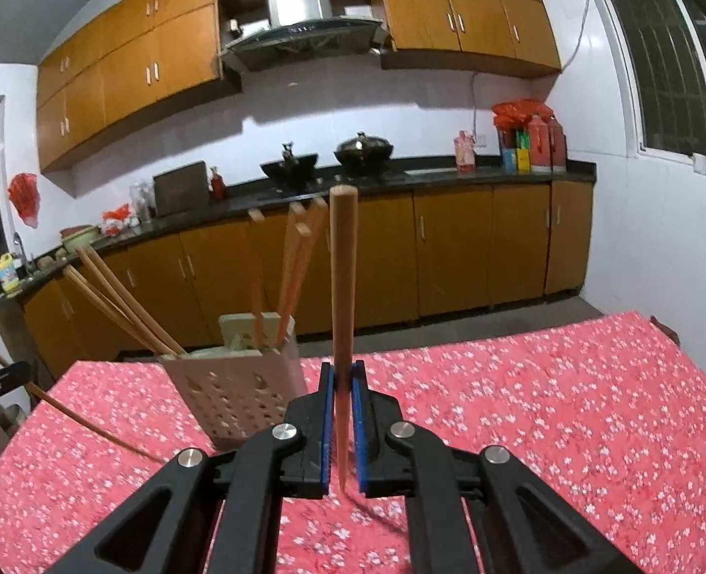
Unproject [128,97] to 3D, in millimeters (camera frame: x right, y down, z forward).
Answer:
(-1302, -1129, 1163)

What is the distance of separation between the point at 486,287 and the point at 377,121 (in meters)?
1.180

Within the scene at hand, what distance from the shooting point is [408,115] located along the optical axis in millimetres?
1687

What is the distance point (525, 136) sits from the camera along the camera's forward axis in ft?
5.059

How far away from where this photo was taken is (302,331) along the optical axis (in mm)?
1594

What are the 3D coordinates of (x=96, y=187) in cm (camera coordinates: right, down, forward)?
(-200.4, -80.0, 167.0)

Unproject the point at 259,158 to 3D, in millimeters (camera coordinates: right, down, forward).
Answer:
(-580, -809, 1739)

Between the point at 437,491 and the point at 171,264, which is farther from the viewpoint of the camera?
the point at 171,264

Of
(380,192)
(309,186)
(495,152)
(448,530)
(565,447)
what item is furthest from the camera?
(495,152)

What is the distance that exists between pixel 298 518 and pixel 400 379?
0.226m

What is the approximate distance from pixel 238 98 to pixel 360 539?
211.0 cm

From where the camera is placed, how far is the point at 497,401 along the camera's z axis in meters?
0.325

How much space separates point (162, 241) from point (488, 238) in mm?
1665

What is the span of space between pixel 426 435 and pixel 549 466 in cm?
27.5

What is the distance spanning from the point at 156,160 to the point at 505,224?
87.58 inches

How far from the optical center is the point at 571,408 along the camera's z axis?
28.3cm

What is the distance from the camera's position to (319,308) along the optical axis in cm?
153.7

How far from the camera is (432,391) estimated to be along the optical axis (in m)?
0.363

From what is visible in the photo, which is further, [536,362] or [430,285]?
[430,285]

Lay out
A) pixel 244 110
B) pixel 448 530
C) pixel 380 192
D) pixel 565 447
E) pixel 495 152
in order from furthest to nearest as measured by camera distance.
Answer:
pixel 495 152 → pixel 244 110 → pixel 380 192 → pixel 565 447 → pixel 448 530

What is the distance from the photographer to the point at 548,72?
51.79 inches

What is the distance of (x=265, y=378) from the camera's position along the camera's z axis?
24.8cm

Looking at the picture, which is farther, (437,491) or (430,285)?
(430,285)
